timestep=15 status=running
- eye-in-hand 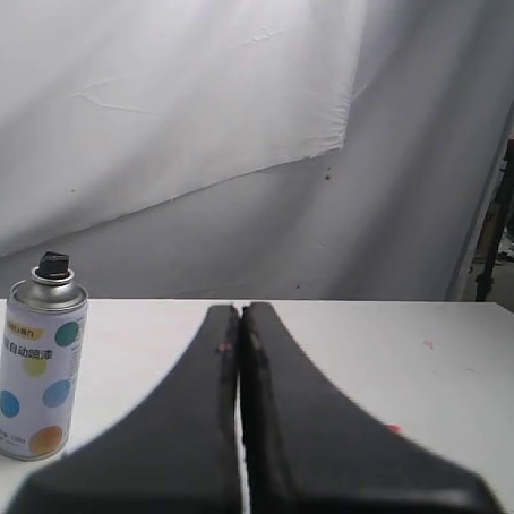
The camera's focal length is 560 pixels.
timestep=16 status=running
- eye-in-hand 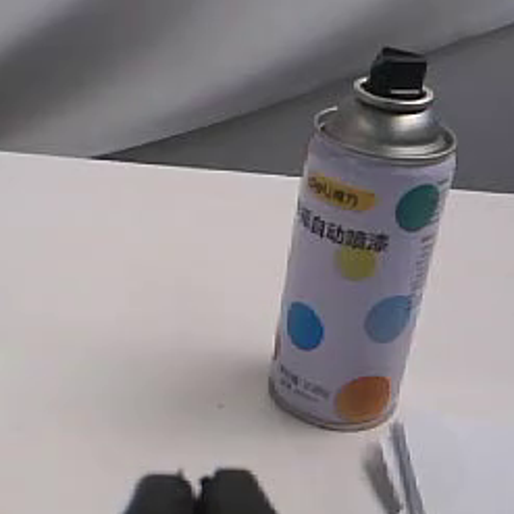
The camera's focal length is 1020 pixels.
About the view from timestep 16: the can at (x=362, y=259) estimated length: 16cm
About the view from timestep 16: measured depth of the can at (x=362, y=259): 41cm
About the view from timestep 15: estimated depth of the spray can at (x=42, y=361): 42cm
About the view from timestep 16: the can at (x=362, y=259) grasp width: 6cm
